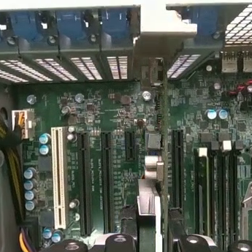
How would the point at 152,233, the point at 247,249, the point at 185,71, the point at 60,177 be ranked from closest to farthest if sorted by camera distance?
the point at 247,249
the point at 152,233
the point at 185,71
the point at 60,177

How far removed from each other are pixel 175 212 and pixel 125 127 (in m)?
0.12

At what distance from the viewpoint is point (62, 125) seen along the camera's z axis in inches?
9.88

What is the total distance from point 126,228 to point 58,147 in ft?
0.42

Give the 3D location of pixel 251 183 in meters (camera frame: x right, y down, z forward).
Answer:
(0.110, 0.051, 0.249)

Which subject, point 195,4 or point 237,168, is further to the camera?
point 237,168

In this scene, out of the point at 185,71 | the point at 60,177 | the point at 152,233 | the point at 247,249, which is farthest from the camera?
the point at 60,177

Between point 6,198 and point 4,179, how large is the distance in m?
0.02

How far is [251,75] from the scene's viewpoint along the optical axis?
0.25 meters

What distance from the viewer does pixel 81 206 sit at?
248 mm

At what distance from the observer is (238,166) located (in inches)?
9.85

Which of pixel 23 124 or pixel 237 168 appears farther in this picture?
pixel 237 168

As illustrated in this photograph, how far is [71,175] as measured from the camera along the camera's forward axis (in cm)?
25.0

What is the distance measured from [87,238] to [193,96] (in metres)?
0.15

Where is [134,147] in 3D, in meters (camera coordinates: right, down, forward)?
(0.008, 0.018, 0.245)

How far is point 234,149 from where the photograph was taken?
9.27 inches

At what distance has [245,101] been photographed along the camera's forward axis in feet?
0.81

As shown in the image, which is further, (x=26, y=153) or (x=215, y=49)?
(x=26, y=153)

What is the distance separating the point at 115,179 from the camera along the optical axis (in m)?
0.25

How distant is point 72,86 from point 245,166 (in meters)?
0.17

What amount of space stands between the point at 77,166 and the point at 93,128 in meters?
0.04

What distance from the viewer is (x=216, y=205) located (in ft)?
0.82

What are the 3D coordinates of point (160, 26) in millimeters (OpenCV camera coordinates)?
(12, -36, 104)
